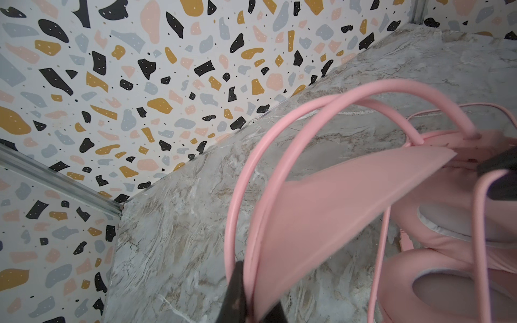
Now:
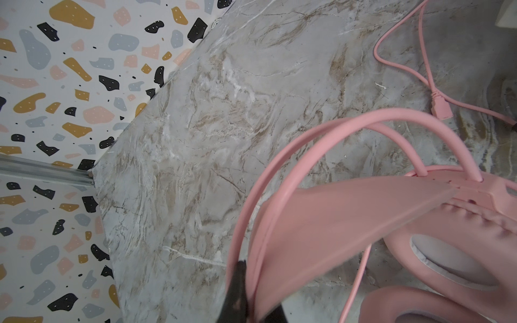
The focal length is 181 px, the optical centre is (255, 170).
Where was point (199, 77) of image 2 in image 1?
[230, 157]
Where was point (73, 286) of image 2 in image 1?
[67, 310]
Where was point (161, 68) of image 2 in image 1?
[205, 142]
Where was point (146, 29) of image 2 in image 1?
[203, 118]
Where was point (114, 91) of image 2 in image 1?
[166, 151]
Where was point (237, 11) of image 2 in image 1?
[269, 119]
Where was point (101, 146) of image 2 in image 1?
[139, 187]
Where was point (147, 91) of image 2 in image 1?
[189, 155]
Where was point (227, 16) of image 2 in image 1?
[262, 120]
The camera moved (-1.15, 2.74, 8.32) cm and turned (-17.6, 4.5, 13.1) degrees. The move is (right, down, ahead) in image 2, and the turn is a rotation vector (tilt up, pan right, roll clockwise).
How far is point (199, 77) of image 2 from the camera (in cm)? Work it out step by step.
In image 1: (230, 157)
Lens distortion: small, but non-square pixels can throw off triangulation
Depth ≈ 43.4 cm
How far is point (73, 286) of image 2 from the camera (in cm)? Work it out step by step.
In image 1: (67, 310)
Lens distortion: small, but non-square pixels can throw off triangulation
Depth ≈ 40.0 cm
